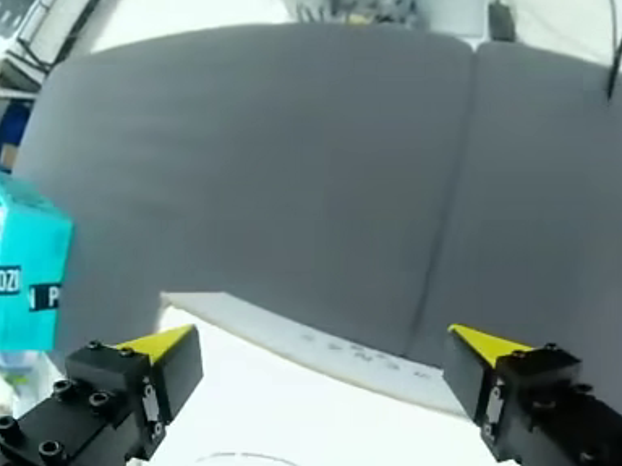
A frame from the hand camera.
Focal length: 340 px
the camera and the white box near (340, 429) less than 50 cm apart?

yes

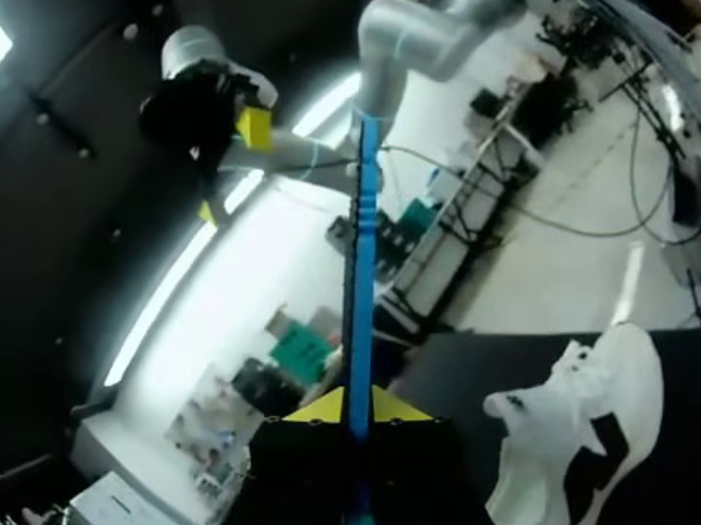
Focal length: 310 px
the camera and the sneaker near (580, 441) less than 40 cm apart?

yes

